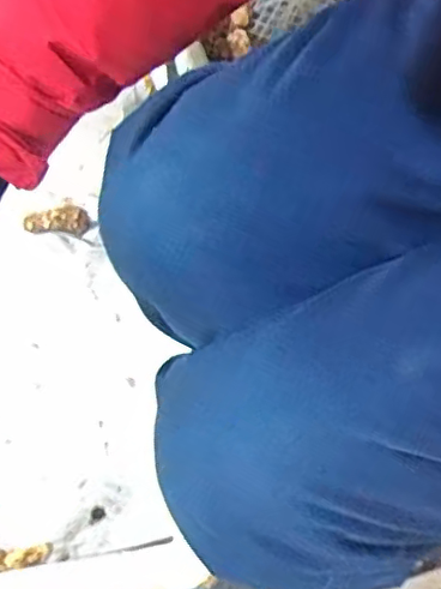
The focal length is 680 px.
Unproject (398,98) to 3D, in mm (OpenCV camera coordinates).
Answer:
(90, -98, 340)

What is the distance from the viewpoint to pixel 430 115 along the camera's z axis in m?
0.342

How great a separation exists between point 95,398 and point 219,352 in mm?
407

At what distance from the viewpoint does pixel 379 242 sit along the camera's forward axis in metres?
0.344

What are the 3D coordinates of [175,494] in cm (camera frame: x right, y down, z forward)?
(-2.2, 9.7, 33.0)

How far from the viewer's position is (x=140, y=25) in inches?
17.23

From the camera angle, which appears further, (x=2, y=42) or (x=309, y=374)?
(x=2, y=42)

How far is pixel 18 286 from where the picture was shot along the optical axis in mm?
755

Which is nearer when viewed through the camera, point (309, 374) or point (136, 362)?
point (309, 374)

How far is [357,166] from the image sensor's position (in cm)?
34.1

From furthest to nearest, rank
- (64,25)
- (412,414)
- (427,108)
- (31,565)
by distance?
1. (31,565)
2. (64,25)
3. (427,108)
4. (412,414)

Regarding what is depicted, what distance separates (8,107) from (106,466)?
0.393 m

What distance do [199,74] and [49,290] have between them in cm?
42.5

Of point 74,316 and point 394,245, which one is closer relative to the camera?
point 394,245

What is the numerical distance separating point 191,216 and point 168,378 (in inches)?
3.60

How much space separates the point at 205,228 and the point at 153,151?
5.0 cm

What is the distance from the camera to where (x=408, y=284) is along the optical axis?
0.334 meters

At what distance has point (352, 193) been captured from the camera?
34.3cm

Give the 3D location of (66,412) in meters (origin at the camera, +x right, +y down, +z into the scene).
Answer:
(-0.162, 0.124, 0.728)

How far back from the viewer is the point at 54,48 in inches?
17.03

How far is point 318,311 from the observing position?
0.336 meters

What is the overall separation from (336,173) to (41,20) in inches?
8.55

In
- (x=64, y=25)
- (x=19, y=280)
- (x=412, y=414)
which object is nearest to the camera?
(x=412, y=414)
